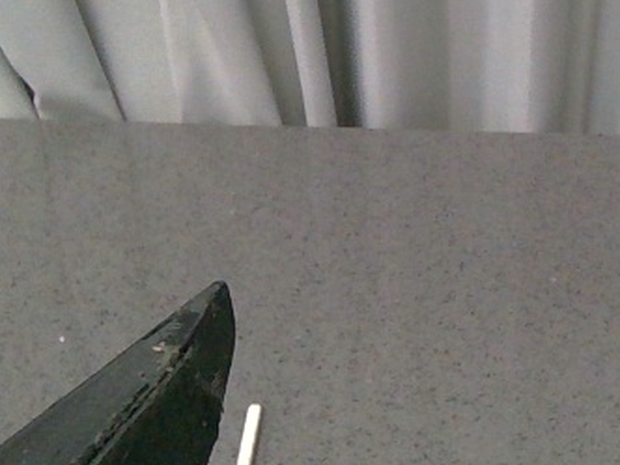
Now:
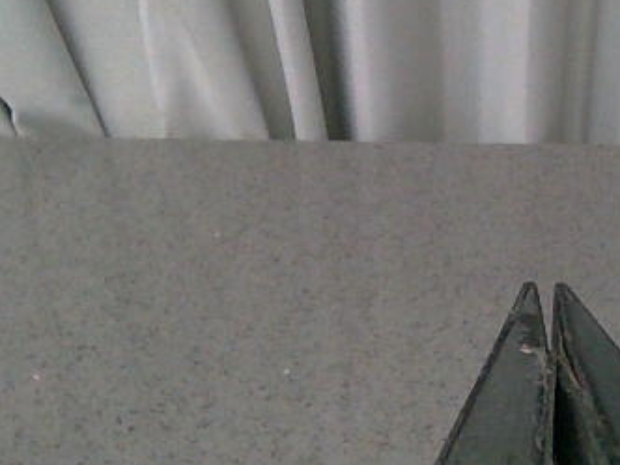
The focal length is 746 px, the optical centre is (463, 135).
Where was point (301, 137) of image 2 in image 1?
[312, 123]
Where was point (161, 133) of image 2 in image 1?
[177, 117]
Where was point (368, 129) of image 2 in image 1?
[377, 116]
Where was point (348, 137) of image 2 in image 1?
[357, 123]
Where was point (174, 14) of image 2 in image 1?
[193, 2]
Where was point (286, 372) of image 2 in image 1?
[298, 338]
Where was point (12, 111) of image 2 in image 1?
[34, 94]
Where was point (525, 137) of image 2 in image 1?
[528, 126]
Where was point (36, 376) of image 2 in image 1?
[61, 338]
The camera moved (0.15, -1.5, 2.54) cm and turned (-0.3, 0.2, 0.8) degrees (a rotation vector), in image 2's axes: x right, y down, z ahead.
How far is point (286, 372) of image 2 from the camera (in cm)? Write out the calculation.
Same point in image 1: (298, 338)
Lens distortion: small
Without the rotation = (298, 338) rotated by (0.3, -0.2, -0.8) degrees = (298, 336)
Shift in y = 336 - 372 = -36 px
Pixels from centre = 336 - 135 = 201 px
Depth = (focal length * move down - pixels from centre * move ahead) / shift = (746 * (-1.5) - 201 * 2.54) / (-36) = (-1119 - 510.54) / (-36) = -1629.54 / (-36) = 45.3 cm
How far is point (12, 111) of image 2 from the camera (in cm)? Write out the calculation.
Same point in image 1: (34, 94)
Lens distortion: small
Without the rotation = (34, 94) rotated by (0.3, -0.2, -0.8) degrees = (30, 96)
Shift in x = 30 - 12 = 18 px
Pixels from centre = 30 - 463 = -433 px
Depth = (focal length * move right - pixels from centre * move ahead) / shift = (746 * 0.15 - (-433) * 2.54) / 18 = (111.9 - (-1099.82)) / 18 = 1211.72 / 18 = 67.3 cm
